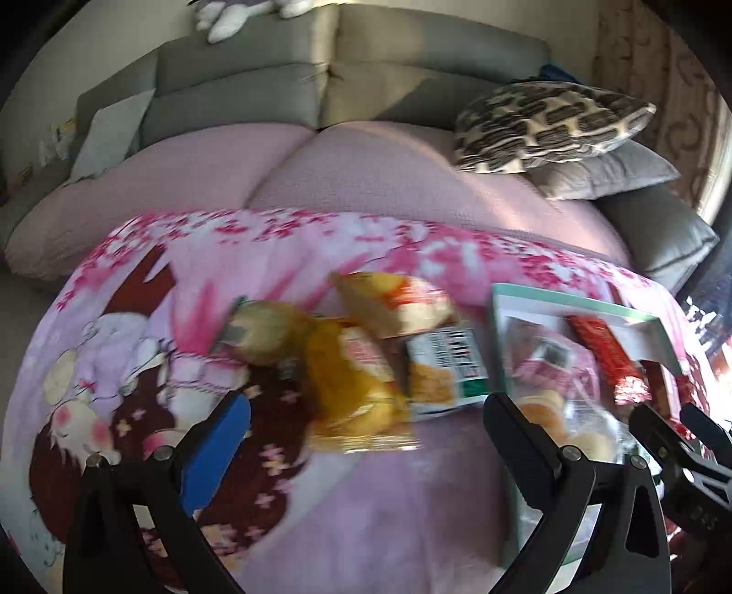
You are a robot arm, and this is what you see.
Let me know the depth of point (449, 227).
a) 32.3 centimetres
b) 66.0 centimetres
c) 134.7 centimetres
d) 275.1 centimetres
a)
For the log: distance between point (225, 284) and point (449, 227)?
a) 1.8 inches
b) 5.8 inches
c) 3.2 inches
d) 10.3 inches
d)
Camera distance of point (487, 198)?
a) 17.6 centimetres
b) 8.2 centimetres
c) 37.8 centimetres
c)
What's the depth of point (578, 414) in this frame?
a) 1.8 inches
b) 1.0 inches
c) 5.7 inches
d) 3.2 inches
c)
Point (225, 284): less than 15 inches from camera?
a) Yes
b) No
a)
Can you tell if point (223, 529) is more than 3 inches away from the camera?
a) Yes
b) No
a)
